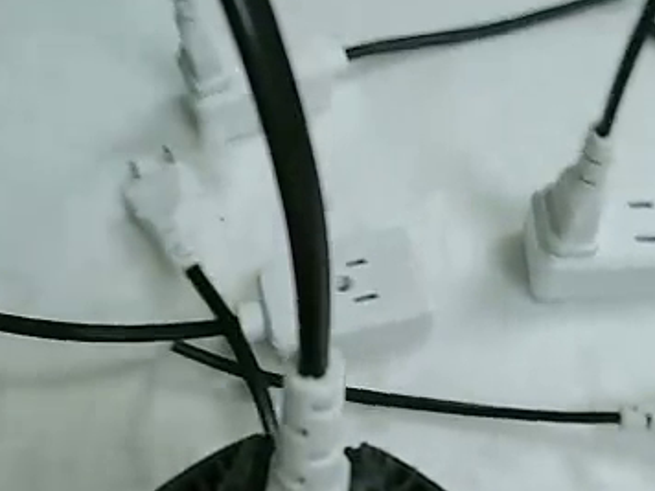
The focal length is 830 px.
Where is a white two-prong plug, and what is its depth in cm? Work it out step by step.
Position in the image: (595, 243)
Endpoints: (562, 300), (651, 197)
Apparent size = √((651 - 562)² + (300 - 197)²) = 136 px
Physical size ≈ 3.7 cm
Distance = focal length × physical size / apparent size = 830 × 3.7 / 136 = 22.6 cm
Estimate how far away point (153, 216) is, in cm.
26.3
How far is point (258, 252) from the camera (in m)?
0.264
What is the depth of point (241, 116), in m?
0.276
